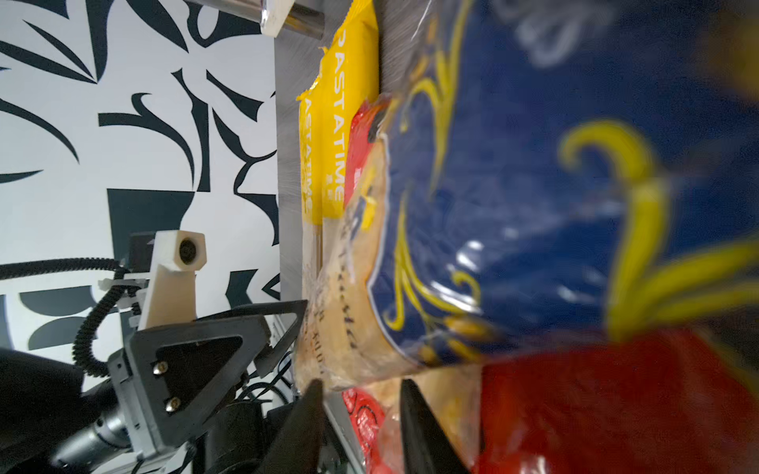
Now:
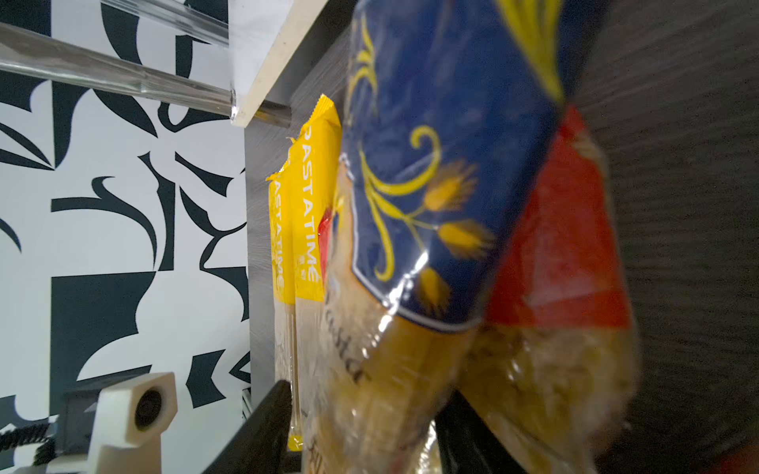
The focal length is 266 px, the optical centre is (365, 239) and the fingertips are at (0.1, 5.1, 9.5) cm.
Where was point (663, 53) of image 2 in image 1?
out of view
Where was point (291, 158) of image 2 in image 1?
[323, 71]
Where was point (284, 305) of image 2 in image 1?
[312, 226]
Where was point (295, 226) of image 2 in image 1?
[325, 145]
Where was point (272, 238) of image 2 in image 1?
[302, 162]
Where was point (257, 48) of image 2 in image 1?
out of view
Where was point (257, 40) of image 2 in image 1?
out of view
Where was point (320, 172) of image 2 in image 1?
[352, 83]
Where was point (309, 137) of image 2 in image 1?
[342, 43]
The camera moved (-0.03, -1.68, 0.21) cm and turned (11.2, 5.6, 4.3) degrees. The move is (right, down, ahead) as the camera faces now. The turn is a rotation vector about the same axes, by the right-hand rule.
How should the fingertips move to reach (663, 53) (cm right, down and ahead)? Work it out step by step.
Same point in image 1: out of view, so can't triangulate
Estimated depth: about 7.9 cm
Right of the camera: about 8.8 cm
Down from the camera: about -5.1 cm
From the fingertips = (right, down, depth) - fingertips = (8.8, -5.1, 7.9) - (0.1, 5.1, 9.5) = (8.7, -10.2, -1.6) cm
Between the fingers? no
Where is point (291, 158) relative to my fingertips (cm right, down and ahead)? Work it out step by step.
Same point in image 1: (323, 71)
Lens distortion: small, but non-square pixels can throw off triangulation
Estimated depth: about 25.3 cm
Right of the camera: about -7.0 cm
Down from the camera: about -7.1 cm
From the fingertips = (right, down, depth) - fingertips = (-7.0, -7.1, 25.3) - (0.1, 5.1, 9.5) = (-7.1, -12.2, 15.8) cm
Between the fingers? no
